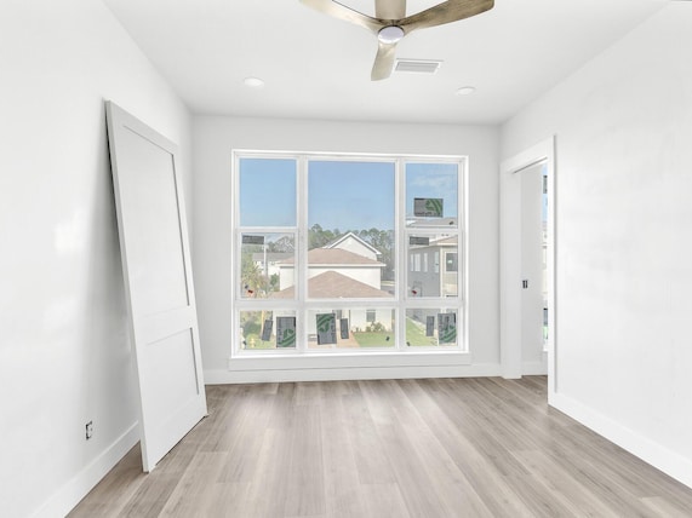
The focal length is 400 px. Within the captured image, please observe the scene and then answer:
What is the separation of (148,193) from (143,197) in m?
0.09

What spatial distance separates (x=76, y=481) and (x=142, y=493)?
32 cm

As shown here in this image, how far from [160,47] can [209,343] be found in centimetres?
265

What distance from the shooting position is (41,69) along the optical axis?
176cm

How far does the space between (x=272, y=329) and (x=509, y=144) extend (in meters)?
3.15

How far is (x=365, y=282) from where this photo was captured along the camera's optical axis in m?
4.38

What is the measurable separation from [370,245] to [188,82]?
231cm

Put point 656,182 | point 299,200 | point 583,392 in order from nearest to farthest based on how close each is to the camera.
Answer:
point 656,182 < point 583,392 < point 299,200

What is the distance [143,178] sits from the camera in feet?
8.82

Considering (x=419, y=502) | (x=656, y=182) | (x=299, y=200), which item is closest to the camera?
(x=419, y=502)

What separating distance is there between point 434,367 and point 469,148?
7.88 feet

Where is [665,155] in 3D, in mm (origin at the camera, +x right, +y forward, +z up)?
(1864, 2354, 604)

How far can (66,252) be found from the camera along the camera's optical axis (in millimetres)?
1950

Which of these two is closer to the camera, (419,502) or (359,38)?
(419,502)

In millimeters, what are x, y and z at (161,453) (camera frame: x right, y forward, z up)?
(-1149, 2484, -1212)

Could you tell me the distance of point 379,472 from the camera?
2.32m

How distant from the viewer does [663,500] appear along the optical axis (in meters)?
2.06

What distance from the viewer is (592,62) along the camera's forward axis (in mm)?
2951

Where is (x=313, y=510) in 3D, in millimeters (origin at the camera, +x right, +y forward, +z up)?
(-161, 1962, -1232)

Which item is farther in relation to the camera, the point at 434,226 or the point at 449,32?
the point at 434,226

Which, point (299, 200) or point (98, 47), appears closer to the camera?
point (98, 47)

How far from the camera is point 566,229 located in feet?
10.7

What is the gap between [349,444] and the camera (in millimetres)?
2673
